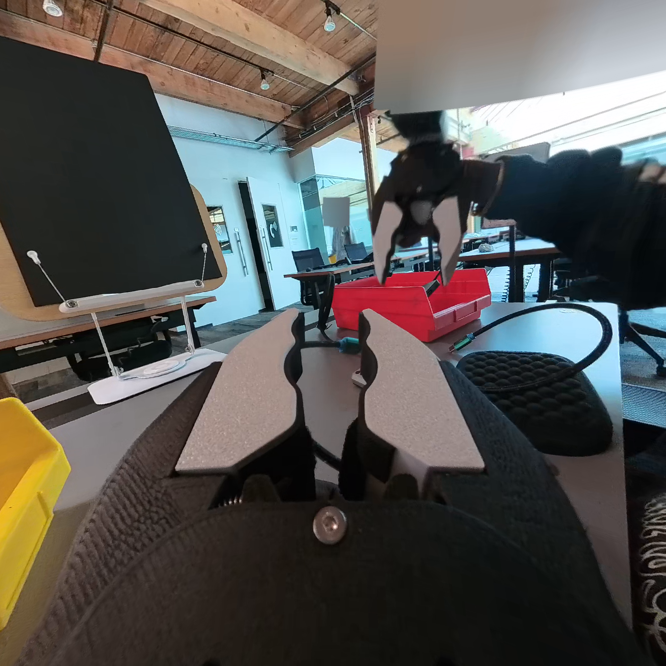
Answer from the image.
camera to the point at (400,255) distance pls about 11.6 ft
Compute the depth of the point at (353,88) in camera coordinates. about 13.8 ft
Please verify whether the lens is less than 0.84 ft from the point at (204,229). no
Tell me the distance from the viewpoint to the point at (484,241). about 9.0 ft
What's the z-distance of the point at (15,658) from the camera? about 0.5 ft
Depth reading at the point at (314,277)? about 9.3 ft
Tell me how far into the scene the point at (602,112) sits, measured from the camera. about 13.8 ft
